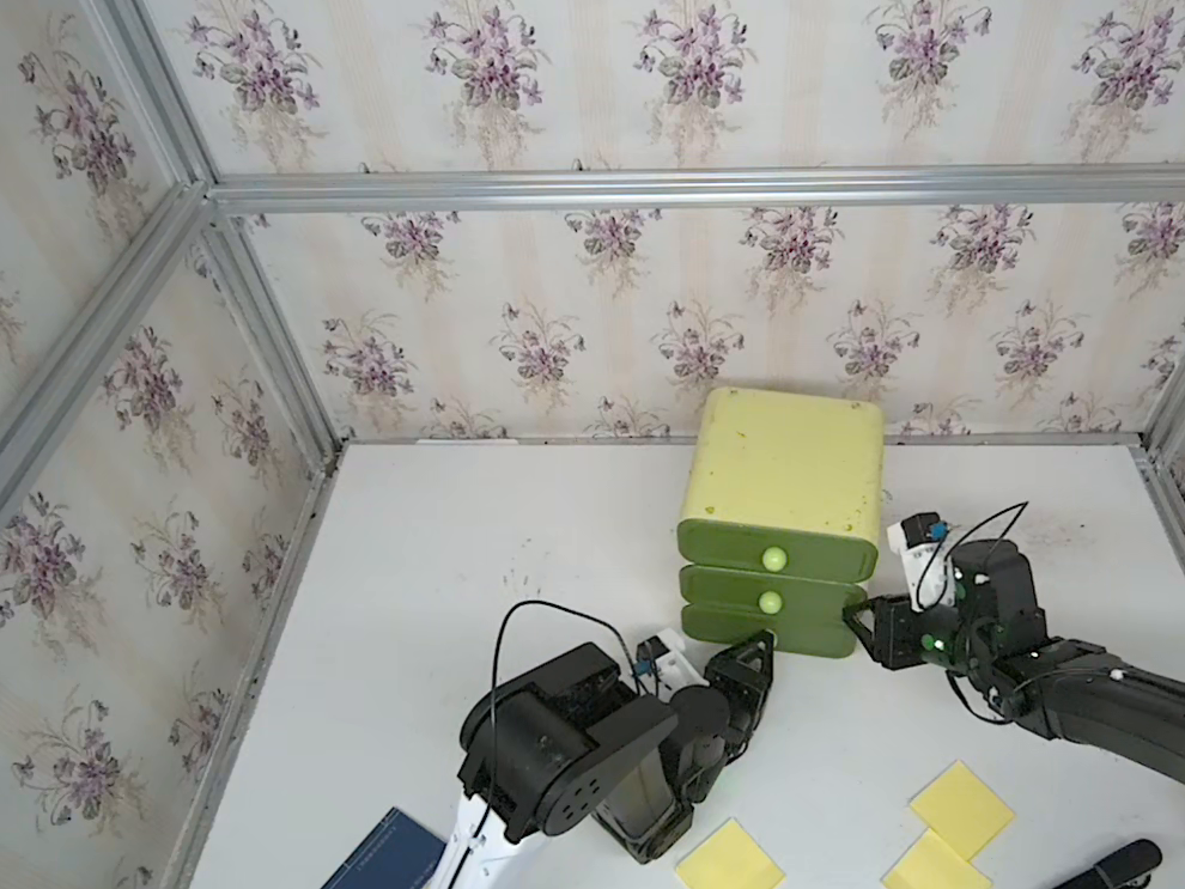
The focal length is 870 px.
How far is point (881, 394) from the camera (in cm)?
123.0
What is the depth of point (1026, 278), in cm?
109.3
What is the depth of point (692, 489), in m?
0.89
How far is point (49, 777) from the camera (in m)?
0.76
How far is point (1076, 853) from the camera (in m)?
0.87
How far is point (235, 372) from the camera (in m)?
1.06
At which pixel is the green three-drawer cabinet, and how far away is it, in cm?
(783, 492), 88.3 cm
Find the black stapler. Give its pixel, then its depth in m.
(1114, 878), 0.803 m
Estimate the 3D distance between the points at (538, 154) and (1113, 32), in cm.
60.8
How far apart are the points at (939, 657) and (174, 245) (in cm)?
84.5
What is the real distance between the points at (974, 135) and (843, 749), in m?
0.69
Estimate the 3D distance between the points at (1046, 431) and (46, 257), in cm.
119.0
